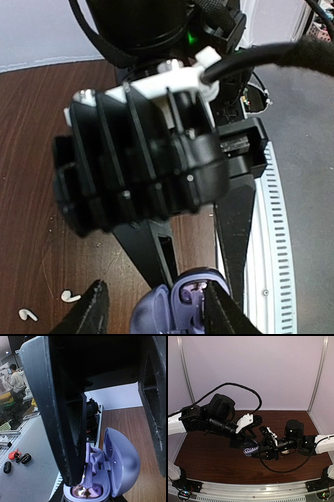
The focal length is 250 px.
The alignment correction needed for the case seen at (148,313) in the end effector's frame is 0.3 centimeters left and 0.6 centimeters down.
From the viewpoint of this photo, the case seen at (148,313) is 8.9 centimeters away.
